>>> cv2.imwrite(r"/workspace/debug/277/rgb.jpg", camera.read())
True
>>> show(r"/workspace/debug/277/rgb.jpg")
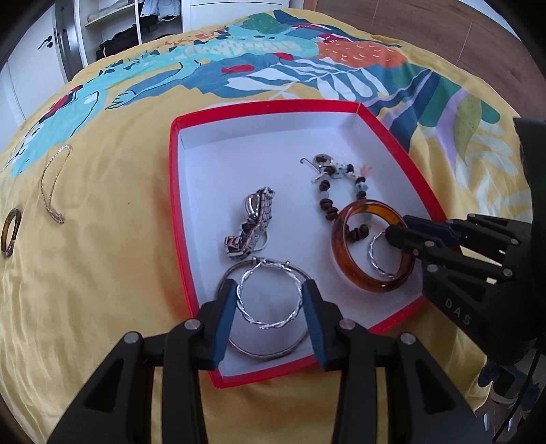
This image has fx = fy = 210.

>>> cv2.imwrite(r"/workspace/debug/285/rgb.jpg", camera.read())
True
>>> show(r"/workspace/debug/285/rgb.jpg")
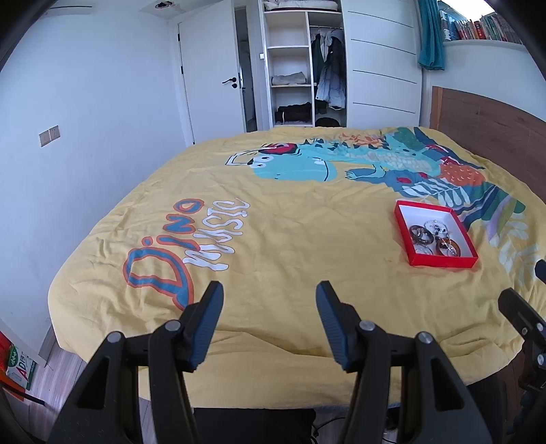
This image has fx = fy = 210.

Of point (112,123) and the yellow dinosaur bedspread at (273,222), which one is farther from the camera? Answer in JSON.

{"answer": "point (112,123)"}

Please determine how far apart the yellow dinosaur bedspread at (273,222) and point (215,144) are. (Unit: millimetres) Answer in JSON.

{"answer_mm": 911}

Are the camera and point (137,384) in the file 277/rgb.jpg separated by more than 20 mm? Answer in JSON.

{"answer": true}

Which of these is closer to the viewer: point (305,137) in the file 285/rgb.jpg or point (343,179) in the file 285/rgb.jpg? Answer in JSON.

{"answer": "point (343,179) in the file 285/rgb.jpg"}

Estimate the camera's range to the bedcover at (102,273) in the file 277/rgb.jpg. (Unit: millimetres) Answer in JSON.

{"answer_mm": 121}

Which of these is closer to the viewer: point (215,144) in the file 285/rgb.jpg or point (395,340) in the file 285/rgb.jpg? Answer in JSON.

{"answer": "point (395,340) in the file 285/rgb.jpg"}

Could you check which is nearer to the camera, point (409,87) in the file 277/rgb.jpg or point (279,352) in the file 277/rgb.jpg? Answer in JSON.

{"answer": "point (279,352) in the file 277/rgb.jpg"}

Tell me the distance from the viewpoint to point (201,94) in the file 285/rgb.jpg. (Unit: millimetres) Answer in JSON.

{"answer_mm": 1856}

